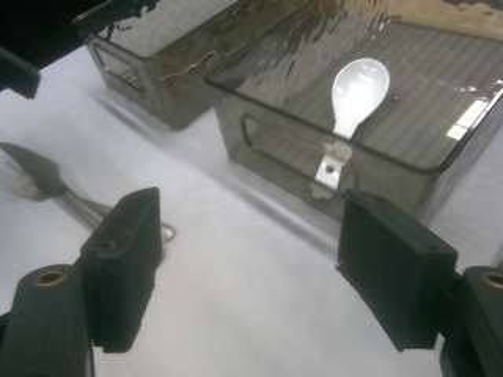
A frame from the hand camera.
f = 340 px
would the spoon seen at (360, 87) be more than 0.097 metres across
no
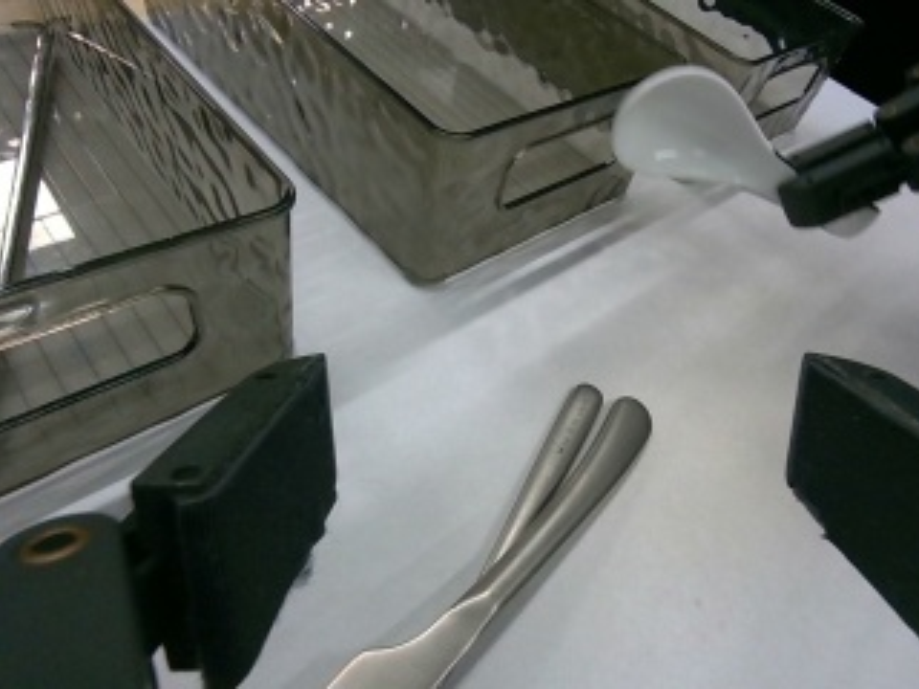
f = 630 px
would the white ceramic spoon be more than 0.08 metres across
no
